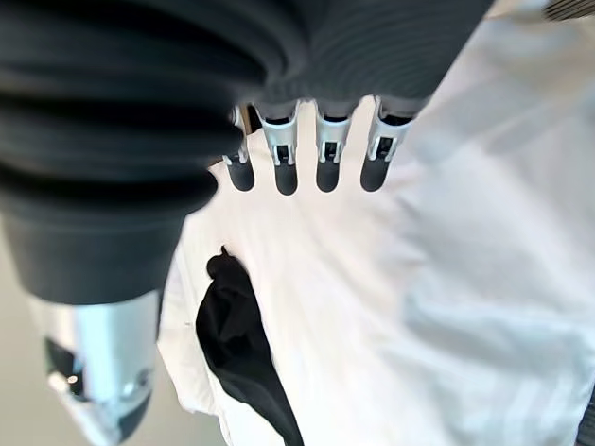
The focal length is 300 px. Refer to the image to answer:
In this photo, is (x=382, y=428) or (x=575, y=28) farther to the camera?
(x=382, y=428)

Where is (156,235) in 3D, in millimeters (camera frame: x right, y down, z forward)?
(-30, 3, 63)

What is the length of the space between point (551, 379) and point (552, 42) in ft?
0.852

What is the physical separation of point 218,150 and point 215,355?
41.9 cm

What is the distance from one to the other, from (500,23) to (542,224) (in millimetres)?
129

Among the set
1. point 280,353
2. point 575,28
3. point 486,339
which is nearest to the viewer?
point 575,28

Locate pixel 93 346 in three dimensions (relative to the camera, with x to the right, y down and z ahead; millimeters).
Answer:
(-46, 28, 65)

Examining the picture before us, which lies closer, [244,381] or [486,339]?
[486,339]

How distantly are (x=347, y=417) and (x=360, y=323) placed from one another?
0.335 ft

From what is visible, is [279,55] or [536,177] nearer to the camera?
[279,55]

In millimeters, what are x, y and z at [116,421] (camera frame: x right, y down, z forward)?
(-48, 52, 74)

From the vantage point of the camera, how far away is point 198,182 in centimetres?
6.6

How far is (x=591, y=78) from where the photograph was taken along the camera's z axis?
7.51 inches

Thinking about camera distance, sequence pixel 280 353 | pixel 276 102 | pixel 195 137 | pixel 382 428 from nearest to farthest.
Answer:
pixel 195 137, pixel 276 102, pixel 382 428, pixel 280 353

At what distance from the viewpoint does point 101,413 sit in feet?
0.234

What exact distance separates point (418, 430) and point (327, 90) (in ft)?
0.918

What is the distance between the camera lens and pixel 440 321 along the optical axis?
0.231m

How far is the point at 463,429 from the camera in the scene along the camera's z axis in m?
0.245

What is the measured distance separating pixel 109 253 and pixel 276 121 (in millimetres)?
98

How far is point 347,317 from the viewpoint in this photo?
269 millimetres

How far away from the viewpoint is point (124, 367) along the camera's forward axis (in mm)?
70

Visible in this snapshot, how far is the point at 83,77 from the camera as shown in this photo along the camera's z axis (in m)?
0.045

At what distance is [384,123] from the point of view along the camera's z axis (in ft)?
0.416
